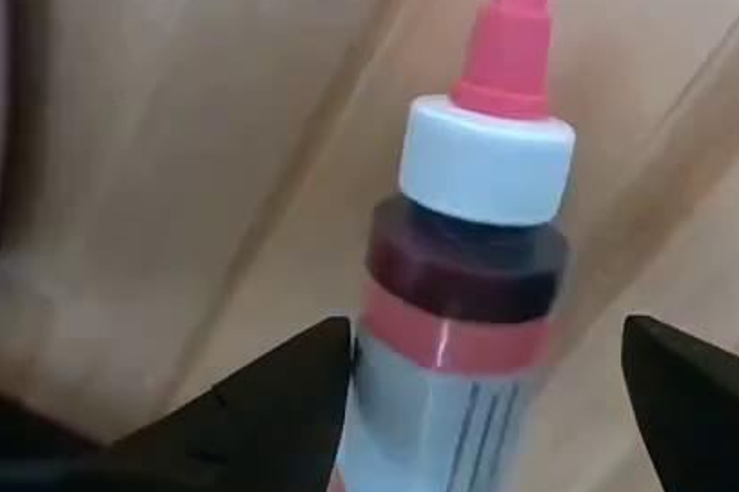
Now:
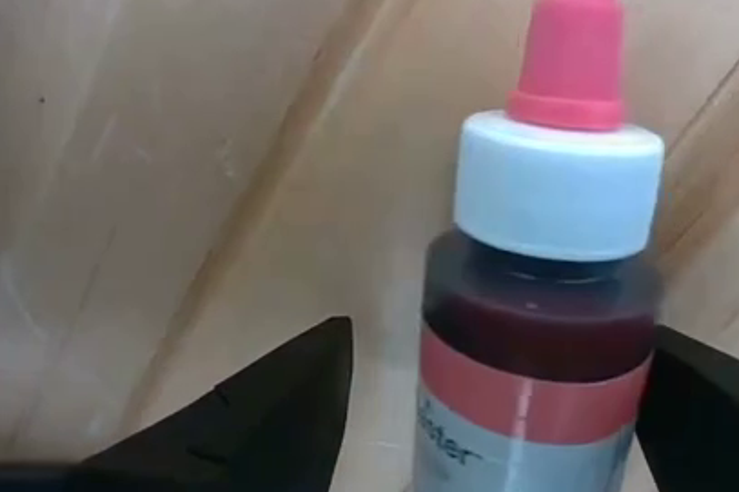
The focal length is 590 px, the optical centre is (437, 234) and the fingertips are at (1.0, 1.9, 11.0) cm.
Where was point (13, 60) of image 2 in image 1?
[89, 64]
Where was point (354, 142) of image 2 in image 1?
[373, 133]
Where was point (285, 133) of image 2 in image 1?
[315, 125]
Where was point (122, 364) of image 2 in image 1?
[174, 325]
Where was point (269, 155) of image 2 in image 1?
[302, 143]
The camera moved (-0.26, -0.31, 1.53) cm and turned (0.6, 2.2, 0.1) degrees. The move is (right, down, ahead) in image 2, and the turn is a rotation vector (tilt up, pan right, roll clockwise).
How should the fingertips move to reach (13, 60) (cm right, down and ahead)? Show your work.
In image 1: (89, 64)
Lens distortion: small
With the camera's turn undone = (89, 64) rotated by (-0.6, -2.2, -0.1) degrees = (59, 67)
Shift in x = 59 − 13 = 46 px
Pixels from centre = 59 − 437 = -378 px
Depth = (focal length × move right − pixels from centre × move ahead) / shift = (590 × (-0.26) − (-378) × 1.53) / 46 = (-153.4 − (-578.34)) / 46 = 424.94 / 46 = 9.2 cm
Right of the camera = (x − centre x) × depth / focal length = (13 − 437) × 9.2 / 590 = -6.6 cm
Down from the camera = (y − centre y) × depth / focal length = (60 − 234) × 9.2 / 590 = -2.7 cm
Offset = (right, down, depth) − fingertips = (-6.6, -2.7, 9.2) − (1.0, 1.9, 11.0) = (-7.6, -4.6, -1.8) cm
Would the fingertips close on that exact spot? no
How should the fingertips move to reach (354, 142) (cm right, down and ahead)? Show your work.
In image 1: (373, 133)
Lens distortion: small
With the camera's turn undone = (373, 133) rotated by (-0.6, -2.2, -0.1) degrees = (350, 139)
Shift in x = 350 − 354 = -4 px, too small to triangulate
Estimated depth ≈ 9.6 cm
Right of the camera = (x − centre x) × depth / focal length = (354 − 437) × 9.6 / 590 = -1.4 cm
Down from the camera = (y − centre y) × depth / focal length = (142 − 234) × 9.6 / 590 = -1.5 cm
Offset = (right, down, depth) − fingertips = (-1.4, -1.5, 9.6) − (1.0, 1.9, 11.0) = (-2.4, -3.4, -1.4) cm
Would the fingertips close on that exact spot? no
